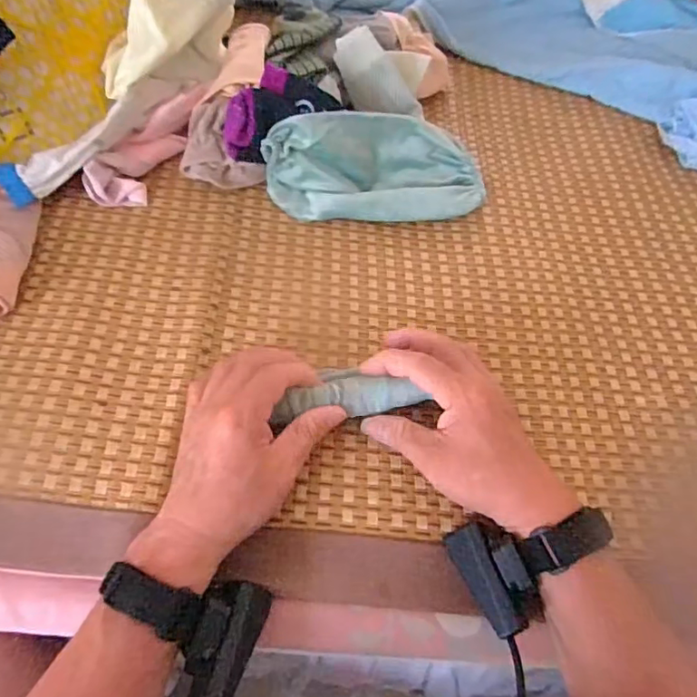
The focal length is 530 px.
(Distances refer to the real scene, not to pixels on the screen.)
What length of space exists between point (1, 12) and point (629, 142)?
2.293 feet

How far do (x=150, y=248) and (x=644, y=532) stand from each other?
49.7 centimetres

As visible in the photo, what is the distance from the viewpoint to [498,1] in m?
0.776

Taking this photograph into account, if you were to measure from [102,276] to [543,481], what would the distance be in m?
0.422

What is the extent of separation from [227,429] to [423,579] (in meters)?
0.177

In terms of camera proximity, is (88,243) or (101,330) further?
(88,243)

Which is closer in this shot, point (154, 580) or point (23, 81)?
point (154, 580)

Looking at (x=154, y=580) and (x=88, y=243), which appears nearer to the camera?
(x=154, y=580)

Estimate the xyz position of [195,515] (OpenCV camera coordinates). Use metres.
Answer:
(-0.100, 0.108, 0.359)

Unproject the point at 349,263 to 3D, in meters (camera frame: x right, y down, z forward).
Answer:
(0.001, -0.086, 0.526)

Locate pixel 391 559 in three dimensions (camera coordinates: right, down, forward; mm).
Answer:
(31, 151, 394)

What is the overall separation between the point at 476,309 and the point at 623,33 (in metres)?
0.594

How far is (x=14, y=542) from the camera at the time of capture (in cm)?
39.9

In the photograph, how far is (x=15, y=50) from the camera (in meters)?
0.472

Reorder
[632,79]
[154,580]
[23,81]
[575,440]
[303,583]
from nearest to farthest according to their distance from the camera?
[154,580]
[303,583]
[575,440]
[23,81]
[632,79]

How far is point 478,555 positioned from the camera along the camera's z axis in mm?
366

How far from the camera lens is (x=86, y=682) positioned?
0.306m

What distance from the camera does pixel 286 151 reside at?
53.6 cm

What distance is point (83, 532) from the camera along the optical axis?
15.76 inches

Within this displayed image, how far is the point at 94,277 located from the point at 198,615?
1.042 ft

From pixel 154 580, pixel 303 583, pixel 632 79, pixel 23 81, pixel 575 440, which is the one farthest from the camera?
pixel 632 79

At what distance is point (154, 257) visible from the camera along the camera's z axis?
1.702ft

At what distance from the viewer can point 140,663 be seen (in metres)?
0.322
